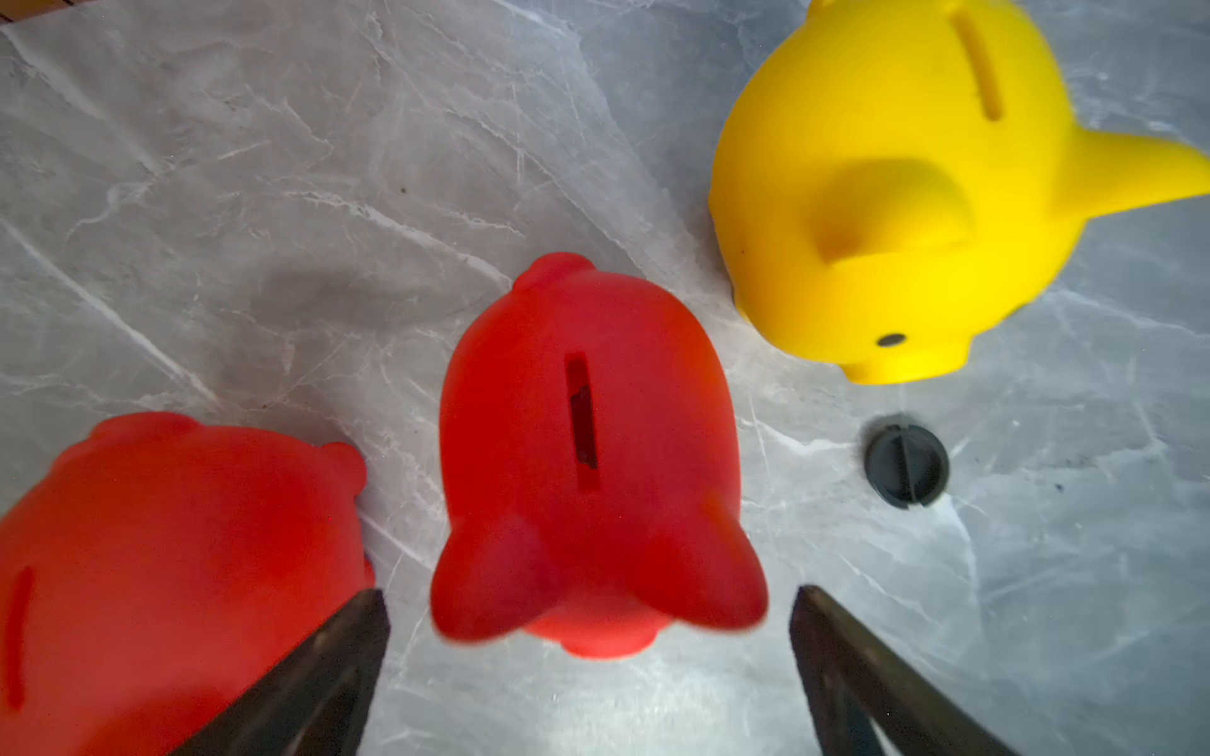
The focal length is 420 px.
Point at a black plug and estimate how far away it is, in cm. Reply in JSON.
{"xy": [906, 465], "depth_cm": 19.3}
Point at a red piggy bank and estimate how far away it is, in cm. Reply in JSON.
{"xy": [590, 458], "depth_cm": 10.5}
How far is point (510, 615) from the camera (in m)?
0.097
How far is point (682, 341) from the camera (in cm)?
11.9
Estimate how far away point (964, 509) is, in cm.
19.8
